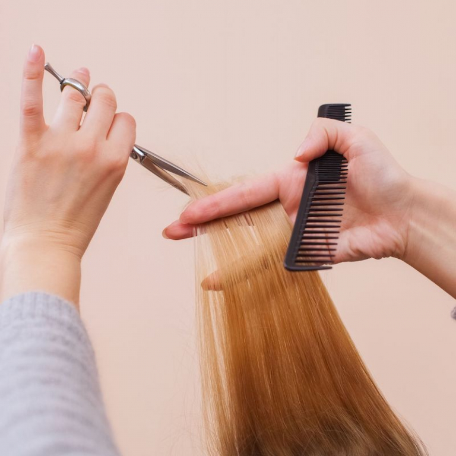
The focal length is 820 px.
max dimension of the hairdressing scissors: 157 millimeters.
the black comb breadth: 34 millimeters.
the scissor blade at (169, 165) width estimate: 7 millimeters.
